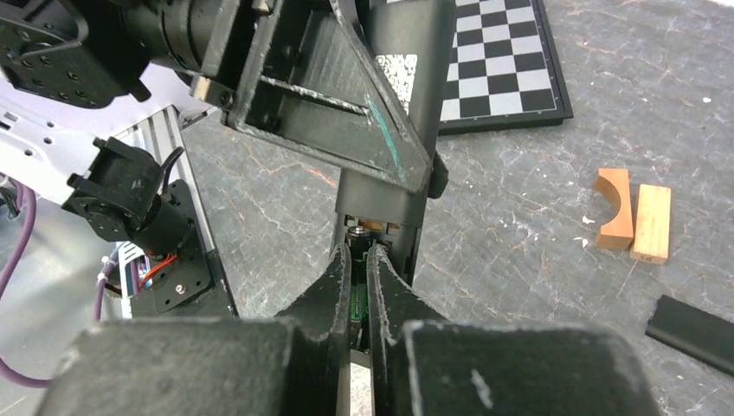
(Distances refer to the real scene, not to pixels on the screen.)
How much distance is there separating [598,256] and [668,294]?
0.06 meters

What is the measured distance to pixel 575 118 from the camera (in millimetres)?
431

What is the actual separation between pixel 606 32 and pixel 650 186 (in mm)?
265

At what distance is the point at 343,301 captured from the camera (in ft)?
0.29

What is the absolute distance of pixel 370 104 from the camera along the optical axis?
14.6cm

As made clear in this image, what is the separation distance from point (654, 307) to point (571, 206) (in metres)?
0.11

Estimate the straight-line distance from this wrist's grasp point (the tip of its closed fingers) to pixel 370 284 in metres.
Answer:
0.05

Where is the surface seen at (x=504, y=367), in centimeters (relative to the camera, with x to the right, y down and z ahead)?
(1.2, 1.3, 3.1)

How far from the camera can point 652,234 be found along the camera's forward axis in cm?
32.3

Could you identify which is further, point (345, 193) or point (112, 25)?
point (112, 25)

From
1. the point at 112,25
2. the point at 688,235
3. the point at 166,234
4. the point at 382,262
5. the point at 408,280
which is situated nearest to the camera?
the point at 382,262

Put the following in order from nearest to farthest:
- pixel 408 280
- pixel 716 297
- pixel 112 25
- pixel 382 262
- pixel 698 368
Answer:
pixel 382 262
pixel 408 280
pixel 112 25
pixel 698 368
pixel 716 297

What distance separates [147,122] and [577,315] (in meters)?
0.71

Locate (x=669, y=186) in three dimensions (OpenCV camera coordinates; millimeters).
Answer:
(295, -22, 359)

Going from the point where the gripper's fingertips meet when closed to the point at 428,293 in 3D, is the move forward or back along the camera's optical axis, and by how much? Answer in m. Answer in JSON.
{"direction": "forward", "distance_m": 0.213}

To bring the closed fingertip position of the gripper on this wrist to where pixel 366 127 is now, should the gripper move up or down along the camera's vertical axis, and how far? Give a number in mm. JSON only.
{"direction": "up", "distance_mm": 49}

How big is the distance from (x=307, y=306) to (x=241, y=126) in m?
0.10

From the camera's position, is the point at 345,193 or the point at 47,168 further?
the point at 47,168

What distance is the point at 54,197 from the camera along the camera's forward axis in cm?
34.8

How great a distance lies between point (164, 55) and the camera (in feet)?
0.68

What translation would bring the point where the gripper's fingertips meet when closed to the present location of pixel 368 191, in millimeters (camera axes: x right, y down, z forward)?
(3, -24, 2)

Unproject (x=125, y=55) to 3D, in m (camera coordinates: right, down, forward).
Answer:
(-0.143, -0.092, 0.221)

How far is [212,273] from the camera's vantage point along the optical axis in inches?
17.34

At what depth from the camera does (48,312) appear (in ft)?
1.55

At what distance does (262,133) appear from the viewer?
152mm

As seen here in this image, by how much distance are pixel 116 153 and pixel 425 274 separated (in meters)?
0.33

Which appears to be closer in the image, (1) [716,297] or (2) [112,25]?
(2) [112,25]
